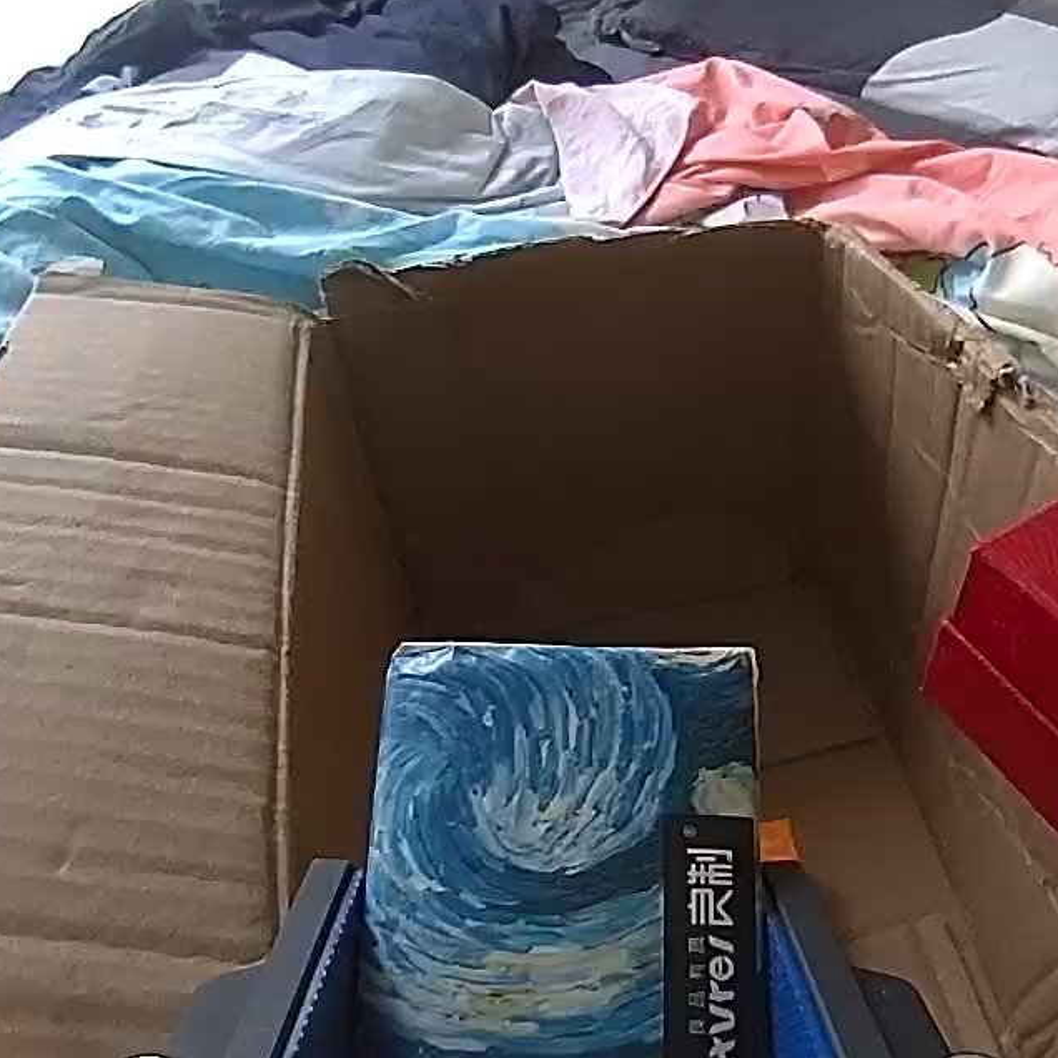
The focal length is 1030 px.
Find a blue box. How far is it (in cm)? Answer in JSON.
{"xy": [569, 905], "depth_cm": 10.6}
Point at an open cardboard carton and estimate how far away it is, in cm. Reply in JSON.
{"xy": [594, 489], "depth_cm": 34.9}
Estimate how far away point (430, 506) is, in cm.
33.9
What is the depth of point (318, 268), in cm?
55.7
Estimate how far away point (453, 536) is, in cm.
35.1
